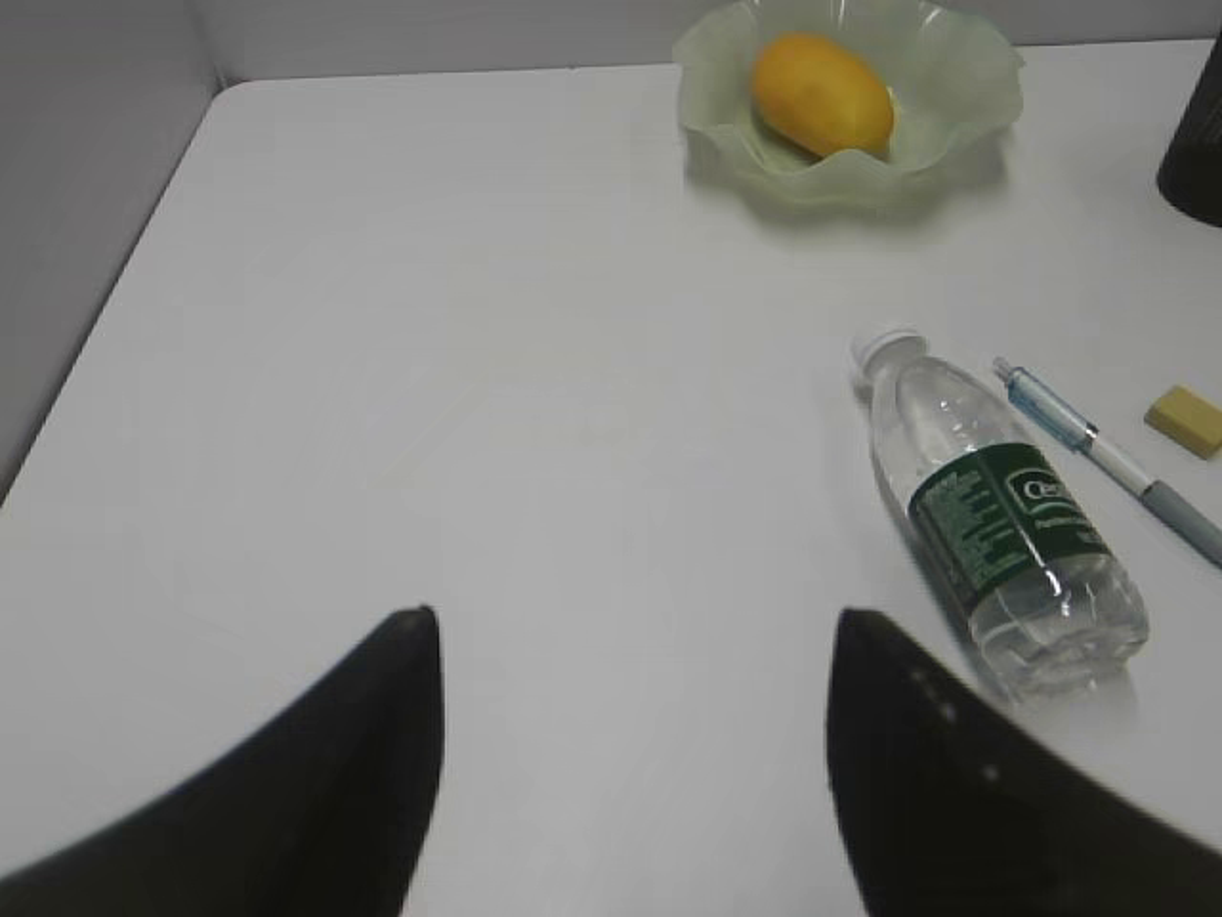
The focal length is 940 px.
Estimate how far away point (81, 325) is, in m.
0.523
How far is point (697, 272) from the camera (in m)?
0.538
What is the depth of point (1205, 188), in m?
0.534
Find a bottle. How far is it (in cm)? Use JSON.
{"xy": [1005, 524], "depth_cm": 35.4}
